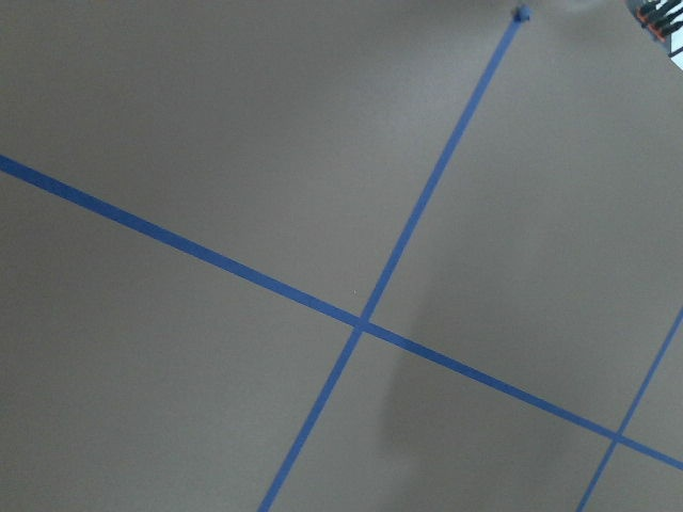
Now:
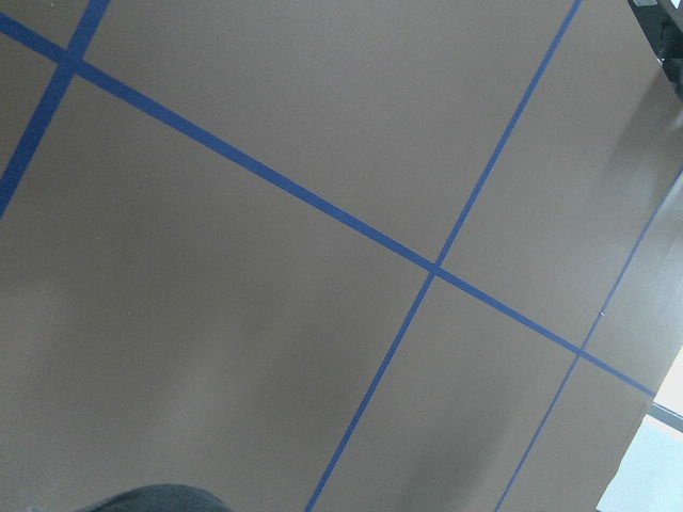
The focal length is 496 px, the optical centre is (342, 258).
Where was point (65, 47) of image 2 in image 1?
[360, 317]
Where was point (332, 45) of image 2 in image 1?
[533, 278]
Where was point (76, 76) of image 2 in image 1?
[365, 334]
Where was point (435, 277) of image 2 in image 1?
[619, 447]
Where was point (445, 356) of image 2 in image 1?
out of view
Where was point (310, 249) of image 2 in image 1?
[513, 433]
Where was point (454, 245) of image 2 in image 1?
[635, 417]
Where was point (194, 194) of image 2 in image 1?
[432, 402]
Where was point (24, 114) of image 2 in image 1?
[333, 364]
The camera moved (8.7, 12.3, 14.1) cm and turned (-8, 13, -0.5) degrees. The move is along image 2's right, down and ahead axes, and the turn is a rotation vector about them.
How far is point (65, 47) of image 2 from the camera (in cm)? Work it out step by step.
Same point in image 1: (360, 317)
Lens distortion: small
With the camera's turn undone = (360, 317) rotated by (8, -13, 0.5) degrees = (246, 247)
Shift in y = 247 - 47 = 200 px
Pixels from centre = 247 - 258 = -11 px
Depth = (focal length · move down - pixels from centre · move ahead) / shift = (496 · 12.3 - (-11) · 14.1) / 200 = (6100.8 - (-155.1)) / 200 = 6255.9 / 200 = 31.3 cm
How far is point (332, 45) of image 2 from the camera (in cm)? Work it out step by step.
Same point in image 1: (533, 278)
Lens distortion: small
With the camera's turn undone = (533, 278) rotated by (8, -13, 0.5) degrees = (413, 210)
Shift in y = 210 - 45 = 165 px
Pixels from centre = 210 - 258 = -48 px
Depth = (focal length · move down - pixels from centre · move ahead) / shift = (496 · 12.3 - (-48) · 14.1) / 165 = (6100.8 - (-676.8)) / 165 = 6777.6 / 165 = 41.1 cm
